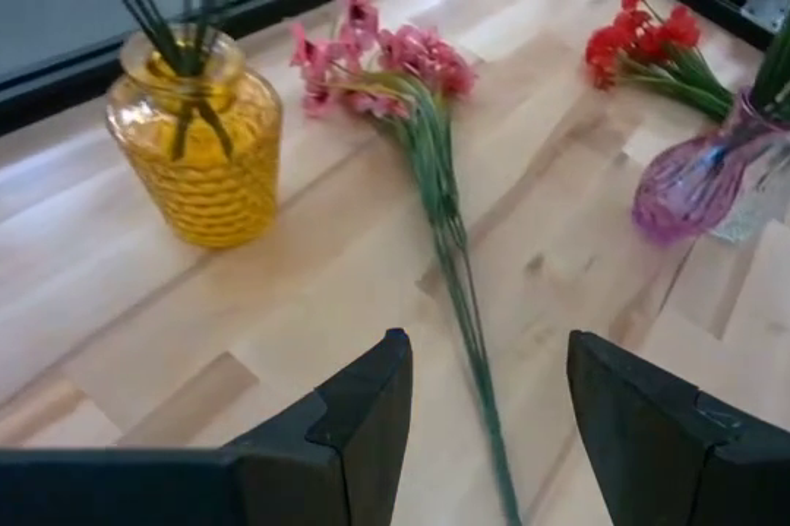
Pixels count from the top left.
For pointing straight at the yellow vase seen at x=196, y=126, is the needed shift up or down in the camera frame? Answer: up
For alignment with the purple vase seen at x=694, y=176, how should the TCP move across and up or down in its own frame? Answer: right by 14.5 cm, up by 0.8 cm
fingertips to the purple vase seen at x=694, y=176, forward component along the gripper's pointing direction only? Answer: 20.7 cm
Report the depth value at the yellow vase seen at x=196, y=126. Answer: 20.2 cm
